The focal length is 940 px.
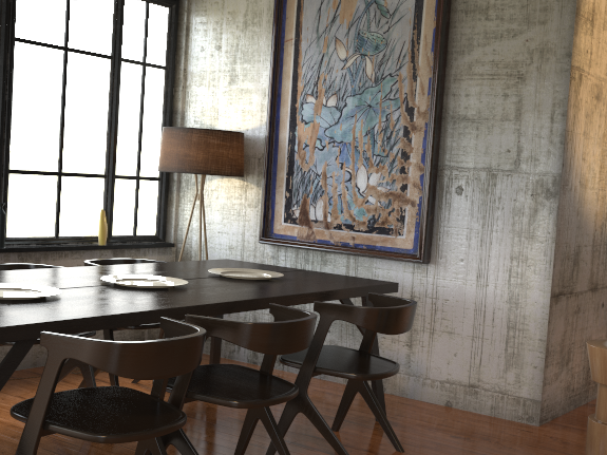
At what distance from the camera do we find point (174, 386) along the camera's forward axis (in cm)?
473

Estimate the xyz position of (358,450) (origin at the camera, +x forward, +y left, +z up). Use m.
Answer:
(5.96, -0.35, -1.43)

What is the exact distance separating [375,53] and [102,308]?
382 centimetres

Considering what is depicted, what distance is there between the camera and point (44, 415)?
3972 millimetres

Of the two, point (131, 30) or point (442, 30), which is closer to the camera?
point (442, 30)

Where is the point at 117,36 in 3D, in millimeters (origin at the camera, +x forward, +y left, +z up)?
(8215, 1625, 1670)

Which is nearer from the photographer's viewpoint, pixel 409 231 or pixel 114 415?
pixel 114 415

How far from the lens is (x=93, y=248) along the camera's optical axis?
26.3 feet

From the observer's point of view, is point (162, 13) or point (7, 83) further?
point (162, 13)

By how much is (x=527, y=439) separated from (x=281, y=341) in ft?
8.62

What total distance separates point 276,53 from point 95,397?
173 inches

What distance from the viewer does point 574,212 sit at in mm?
7090

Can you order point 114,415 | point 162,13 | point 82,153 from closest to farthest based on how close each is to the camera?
point 114,415 < point 82,153 < point 162,13

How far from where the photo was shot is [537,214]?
6.88 metres

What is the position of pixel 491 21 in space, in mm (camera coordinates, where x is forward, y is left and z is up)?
(7086, -1417, 1551)

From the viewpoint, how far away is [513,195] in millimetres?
6987

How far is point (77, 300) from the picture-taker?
4.84 metres

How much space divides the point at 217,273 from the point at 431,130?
211cm

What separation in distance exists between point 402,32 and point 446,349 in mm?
2532

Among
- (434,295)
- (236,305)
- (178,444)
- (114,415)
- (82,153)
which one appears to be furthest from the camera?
(82,153)

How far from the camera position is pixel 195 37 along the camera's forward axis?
28.8 feet

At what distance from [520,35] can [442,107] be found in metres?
0.80

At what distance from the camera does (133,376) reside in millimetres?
3899
